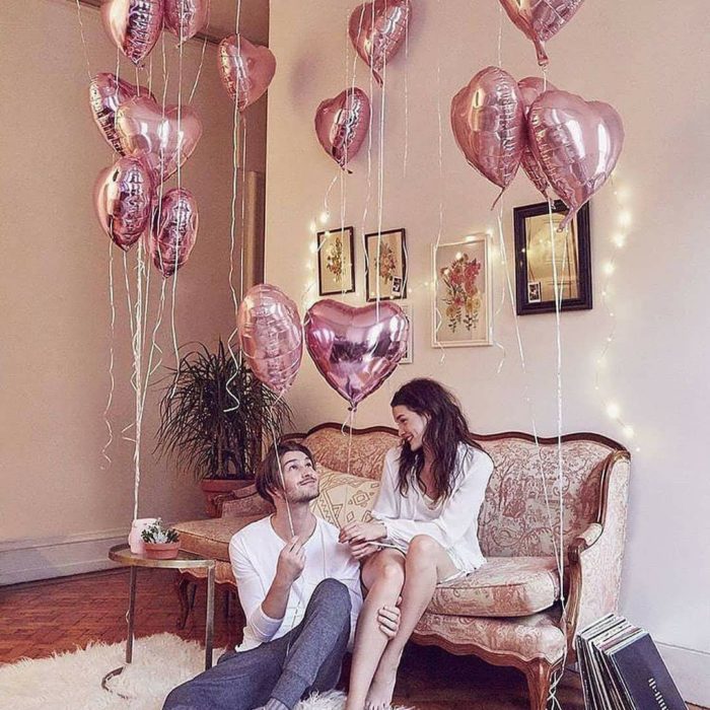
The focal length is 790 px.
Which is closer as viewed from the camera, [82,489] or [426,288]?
[426,288]

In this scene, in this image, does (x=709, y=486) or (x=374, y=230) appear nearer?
(x=709, y=486)

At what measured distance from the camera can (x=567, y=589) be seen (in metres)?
2.40

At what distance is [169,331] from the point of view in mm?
5047

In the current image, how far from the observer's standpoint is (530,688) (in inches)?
88.9

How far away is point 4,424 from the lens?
426 centimetres

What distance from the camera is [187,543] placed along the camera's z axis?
329cm

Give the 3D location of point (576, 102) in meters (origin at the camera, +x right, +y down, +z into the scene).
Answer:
(0.58, -0.66, 2.08)

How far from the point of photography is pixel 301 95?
162 inches

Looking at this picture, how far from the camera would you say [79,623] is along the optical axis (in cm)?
343

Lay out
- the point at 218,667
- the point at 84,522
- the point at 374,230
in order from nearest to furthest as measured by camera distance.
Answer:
the point at 218,667, the point at 374,230, the point at 84,522

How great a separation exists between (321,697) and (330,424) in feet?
5.76

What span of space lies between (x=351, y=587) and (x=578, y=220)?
160 centimetres

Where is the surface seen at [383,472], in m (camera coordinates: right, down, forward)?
(0.10, 0.41, 2.76)

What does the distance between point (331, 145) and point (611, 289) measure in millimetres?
1397

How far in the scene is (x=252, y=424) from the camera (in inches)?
157

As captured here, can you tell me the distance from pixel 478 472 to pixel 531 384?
660mm

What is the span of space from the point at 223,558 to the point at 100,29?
131 inches

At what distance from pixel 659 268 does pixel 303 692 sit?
182 centimetres

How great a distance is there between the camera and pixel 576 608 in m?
2.34

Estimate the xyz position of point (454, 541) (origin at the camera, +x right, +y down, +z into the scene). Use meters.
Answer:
(0.32, 0.59, 2.49)

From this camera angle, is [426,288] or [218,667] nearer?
[218,667]

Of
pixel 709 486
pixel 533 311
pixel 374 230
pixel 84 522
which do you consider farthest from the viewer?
pixel 84 522
